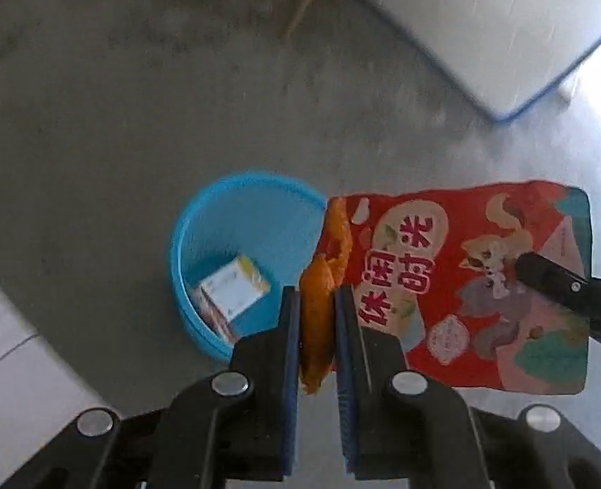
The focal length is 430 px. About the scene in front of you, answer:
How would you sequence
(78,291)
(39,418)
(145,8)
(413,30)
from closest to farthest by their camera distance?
(39,418) → (78,291) → (145,8) → (413,30)

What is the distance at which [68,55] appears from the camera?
2.327ft

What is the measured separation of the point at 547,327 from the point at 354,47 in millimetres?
1039

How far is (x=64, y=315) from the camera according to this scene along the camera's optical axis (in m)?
0.562

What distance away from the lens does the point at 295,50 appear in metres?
0.960

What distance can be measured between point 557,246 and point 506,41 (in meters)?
1.098

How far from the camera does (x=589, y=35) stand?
875 mm

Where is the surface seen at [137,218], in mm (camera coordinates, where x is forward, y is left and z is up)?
(665, 262, 39)

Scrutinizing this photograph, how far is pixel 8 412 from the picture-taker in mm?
141

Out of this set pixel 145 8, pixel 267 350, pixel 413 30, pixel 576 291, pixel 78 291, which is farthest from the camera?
pixel 413 30

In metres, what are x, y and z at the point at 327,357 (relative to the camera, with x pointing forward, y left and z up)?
(0.112, -0.007, -0.030)

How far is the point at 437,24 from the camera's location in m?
1.092

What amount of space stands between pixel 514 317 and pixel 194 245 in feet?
1.474

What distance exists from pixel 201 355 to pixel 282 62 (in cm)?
66.4

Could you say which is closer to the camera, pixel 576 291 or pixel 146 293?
pixel 576 291

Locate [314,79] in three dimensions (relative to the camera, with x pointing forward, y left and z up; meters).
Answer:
(0.945, -0.032, 0.377)

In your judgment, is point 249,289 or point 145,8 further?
point 145,8

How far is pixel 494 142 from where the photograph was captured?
1.151m

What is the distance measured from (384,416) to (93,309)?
1.987 ft

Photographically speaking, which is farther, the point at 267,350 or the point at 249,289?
the point at 249,289

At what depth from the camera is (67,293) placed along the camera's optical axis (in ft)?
1.886

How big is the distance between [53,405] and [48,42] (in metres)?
0.823

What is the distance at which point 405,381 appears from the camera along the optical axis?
0.078 meters
